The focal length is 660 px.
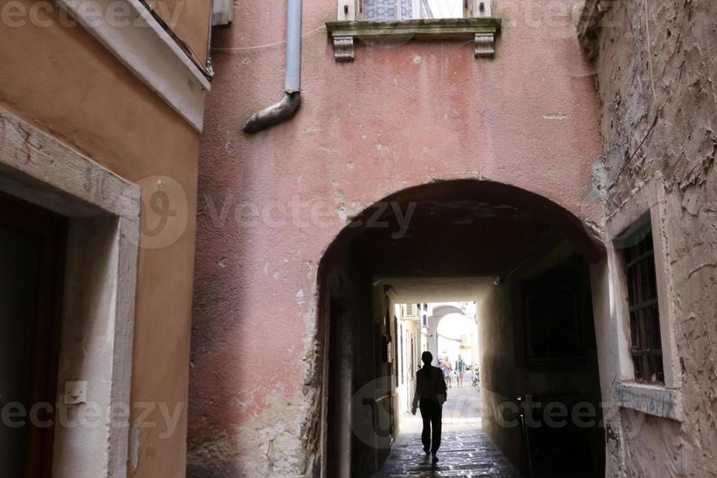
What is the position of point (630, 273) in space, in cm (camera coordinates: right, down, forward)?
(187, 24, 434)

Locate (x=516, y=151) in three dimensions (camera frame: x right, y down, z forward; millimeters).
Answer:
(1157, -638, 4690)

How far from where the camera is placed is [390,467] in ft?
32.1

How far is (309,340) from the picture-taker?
464 cm

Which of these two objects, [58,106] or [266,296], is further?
[266,296]

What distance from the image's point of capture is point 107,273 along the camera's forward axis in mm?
2974

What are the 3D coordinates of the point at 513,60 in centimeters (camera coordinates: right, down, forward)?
(117, -134, 486)

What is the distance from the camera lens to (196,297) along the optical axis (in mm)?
4785

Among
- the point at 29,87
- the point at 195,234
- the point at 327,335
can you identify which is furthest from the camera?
the point at 327,335

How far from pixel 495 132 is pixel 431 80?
2.05 ft

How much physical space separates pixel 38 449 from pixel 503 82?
367 cm

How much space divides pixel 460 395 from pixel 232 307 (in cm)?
2502

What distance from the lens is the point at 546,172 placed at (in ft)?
15.2

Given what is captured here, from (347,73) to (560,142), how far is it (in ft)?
5.44

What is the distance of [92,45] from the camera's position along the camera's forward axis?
2.88 m

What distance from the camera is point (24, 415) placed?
2.77 metres

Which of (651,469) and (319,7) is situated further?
(319,7)

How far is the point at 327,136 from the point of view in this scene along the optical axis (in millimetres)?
4888

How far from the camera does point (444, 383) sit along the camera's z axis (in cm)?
1085

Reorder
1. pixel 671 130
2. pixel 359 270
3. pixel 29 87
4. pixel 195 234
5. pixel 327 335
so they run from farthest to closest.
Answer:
1. pixel 359 270
2. pixel 327 335
3. pixel 195 234
4. pixel 671 130
5. pixel 29 87

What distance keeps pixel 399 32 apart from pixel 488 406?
31.6 feet

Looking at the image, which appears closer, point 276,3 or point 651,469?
point 651,469

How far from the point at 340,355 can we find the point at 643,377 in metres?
3.62
